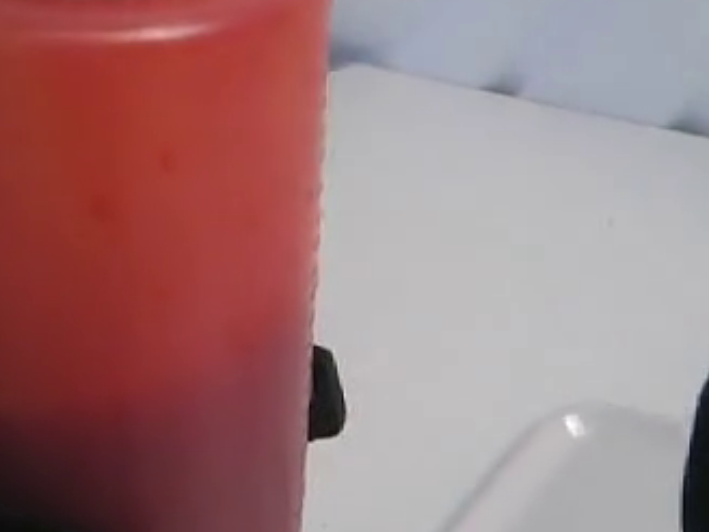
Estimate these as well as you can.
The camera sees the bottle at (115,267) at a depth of 15.2 cm.
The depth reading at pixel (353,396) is 60.9 cm.
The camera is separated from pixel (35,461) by 17.4 cm.
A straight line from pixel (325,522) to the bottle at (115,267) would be 39.1 cm long.
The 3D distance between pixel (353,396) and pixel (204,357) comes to 44.7 cm.
